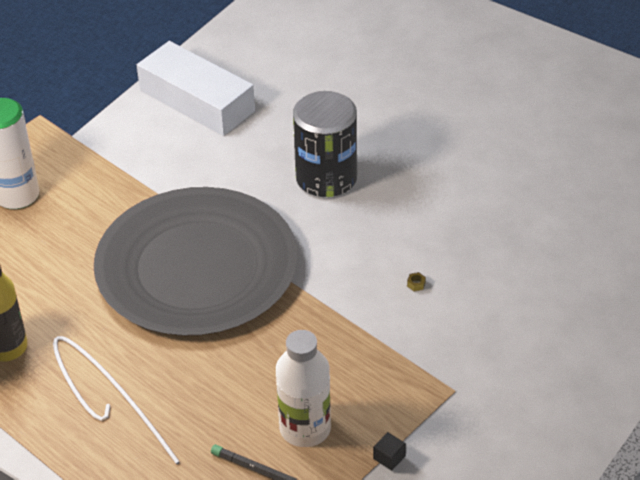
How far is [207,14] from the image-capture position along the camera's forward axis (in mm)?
3113

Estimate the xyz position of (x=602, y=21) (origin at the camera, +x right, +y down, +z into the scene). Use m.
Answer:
(0.568, -0.440, 3.071)

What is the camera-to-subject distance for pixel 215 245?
1752mm

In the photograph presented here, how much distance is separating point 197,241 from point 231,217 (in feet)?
0.17

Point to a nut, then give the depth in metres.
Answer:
[416,278], 1.712 metres

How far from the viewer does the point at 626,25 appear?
306.0 cm

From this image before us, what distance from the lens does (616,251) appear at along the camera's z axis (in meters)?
1.74

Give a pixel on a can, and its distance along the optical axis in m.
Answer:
[325,143], 1.743 m

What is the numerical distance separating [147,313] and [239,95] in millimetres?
343

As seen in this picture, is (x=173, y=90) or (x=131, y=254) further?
(x=173, y=90)

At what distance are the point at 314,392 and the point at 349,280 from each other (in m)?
0.25

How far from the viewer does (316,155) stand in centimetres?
175.9

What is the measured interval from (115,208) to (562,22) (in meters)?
1.52

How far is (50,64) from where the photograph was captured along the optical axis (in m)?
3.01

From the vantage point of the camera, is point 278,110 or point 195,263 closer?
point 195,263

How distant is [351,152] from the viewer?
5.821 feet

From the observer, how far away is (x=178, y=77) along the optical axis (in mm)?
1903

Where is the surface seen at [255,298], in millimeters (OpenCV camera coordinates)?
(-71, 64, 1683)
